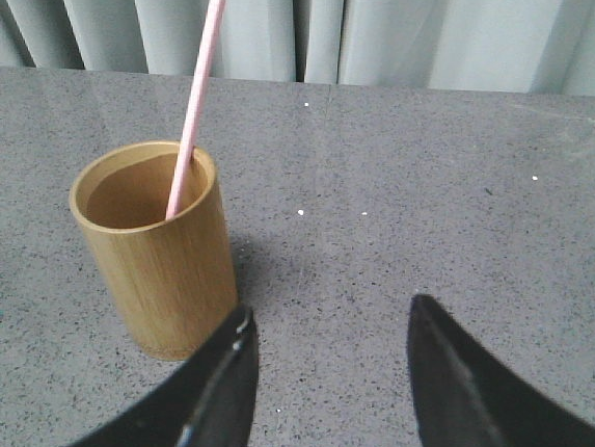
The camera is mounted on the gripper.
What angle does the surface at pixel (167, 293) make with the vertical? ~2°
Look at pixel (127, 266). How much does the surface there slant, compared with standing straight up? ~1°
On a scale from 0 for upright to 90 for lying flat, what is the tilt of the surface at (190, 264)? ~1°
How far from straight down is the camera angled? ~45°
